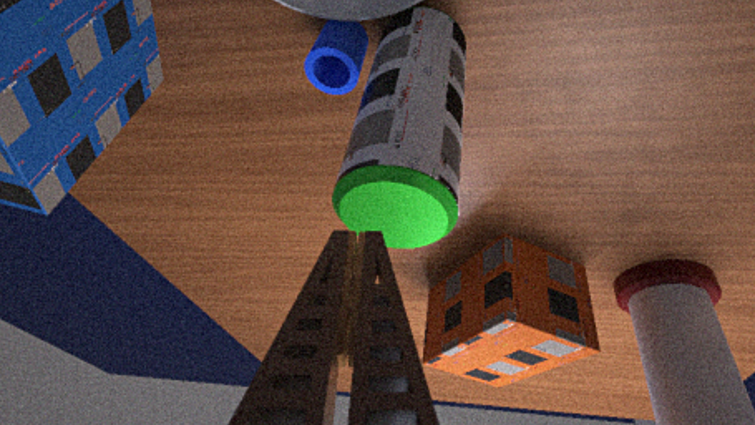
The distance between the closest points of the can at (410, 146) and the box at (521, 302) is 17.8 cm.
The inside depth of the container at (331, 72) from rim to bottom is 3.1 cm.
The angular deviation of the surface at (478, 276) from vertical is 0 degrees.
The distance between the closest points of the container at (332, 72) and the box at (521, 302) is 21.4 cm.
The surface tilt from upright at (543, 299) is 0 degrees.
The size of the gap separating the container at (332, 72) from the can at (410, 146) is 0.7 cm.
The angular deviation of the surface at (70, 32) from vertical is 0 degrees.
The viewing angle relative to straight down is 54 degrees.
